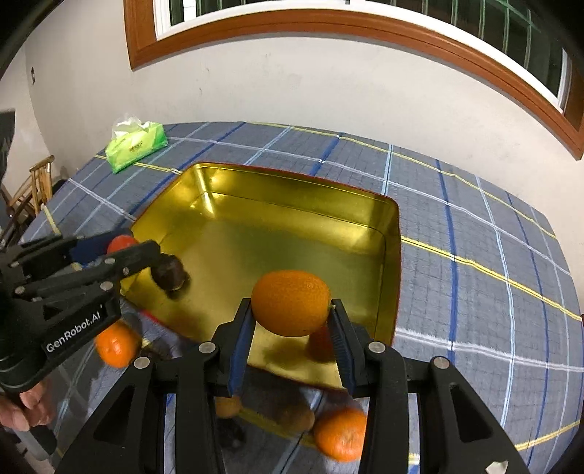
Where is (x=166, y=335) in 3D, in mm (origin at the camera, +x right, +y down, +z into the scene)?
(-108, 77, 162)

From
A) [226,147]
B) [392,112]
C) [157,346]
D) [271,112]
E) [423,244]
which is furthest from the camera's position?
[271,112]

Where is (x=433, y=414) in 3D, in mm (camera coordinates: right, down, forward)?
(45, 53, 45)

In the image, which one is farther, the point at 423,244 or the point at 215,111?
the point at 215,111

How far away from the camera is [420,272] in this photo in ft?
0.670

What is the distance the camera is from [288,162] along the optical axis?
0.326 meters

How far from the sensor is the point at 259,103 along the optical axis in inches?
20.48

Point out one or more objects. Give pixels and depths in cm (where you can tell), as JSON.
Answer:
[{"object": "wooden chair", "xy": [35, 186]}, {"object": "dark round fruit", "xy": [170, 275], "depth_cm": 17.9}, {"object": "orange", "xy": [291, 303], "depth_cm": 10.1}]

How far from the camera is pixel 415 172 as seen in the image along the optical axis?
12.78 inches

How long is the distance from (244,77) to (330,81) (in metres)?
0.233

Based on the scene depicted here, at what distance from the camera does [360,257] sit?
0.215m

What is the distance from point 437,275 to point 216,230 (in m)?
0.245

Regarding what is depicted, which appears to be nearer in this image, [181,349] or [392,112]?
[181,349]

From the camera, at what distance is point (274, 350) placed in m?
0.160

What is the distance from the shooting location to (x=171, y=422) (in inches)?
4.52

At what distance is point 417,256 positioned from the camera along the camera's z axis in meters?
0.217

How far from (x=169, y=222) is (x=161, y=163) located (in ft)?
0.634

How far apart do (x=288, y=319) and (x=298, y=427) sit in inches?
3.28
